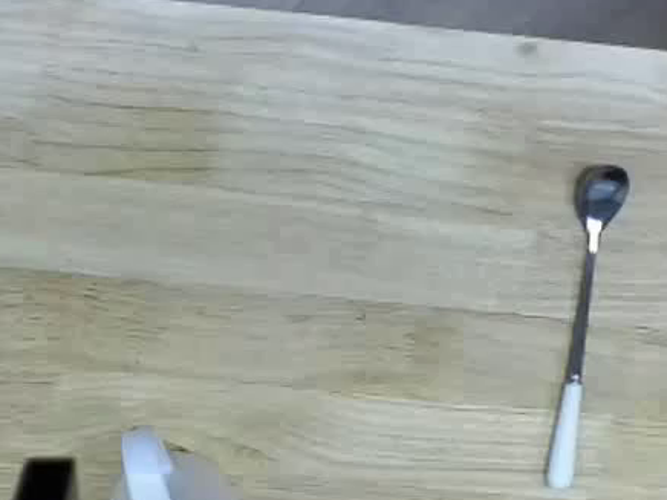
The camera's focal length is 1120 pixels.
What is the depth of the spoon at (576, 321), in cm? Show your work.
True size ≈ 17.3 cm
Edge pixels: (546, 482), (607, 165)
Apparent size = sqrt((607 - 546)^2 + (482 - 165)^2) = 323 px
Depth = focal length * true size / apparent size = 1120 * 17.3 / 323 = 60.0 cm
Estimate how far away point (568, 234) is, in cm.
57.8
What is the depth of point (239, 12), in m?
0.543
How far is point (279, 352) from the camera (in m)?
0.595
